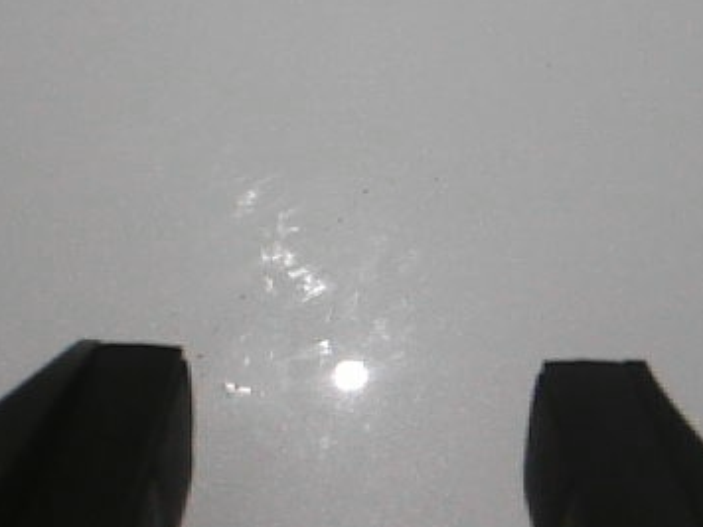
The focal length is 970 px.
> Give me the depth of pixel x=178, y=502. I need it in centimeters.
10.9 centimeters.
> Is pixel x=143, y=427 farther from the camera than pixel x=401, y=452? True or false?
False.
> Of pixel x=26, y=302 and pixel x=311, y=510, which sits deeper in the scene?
Pixel x=26, y=302.
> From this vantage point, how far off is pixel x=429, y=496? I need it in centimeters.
32.6 centimeters.
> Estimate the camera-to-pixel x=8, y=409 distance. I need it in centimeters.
9.7 centimeters.
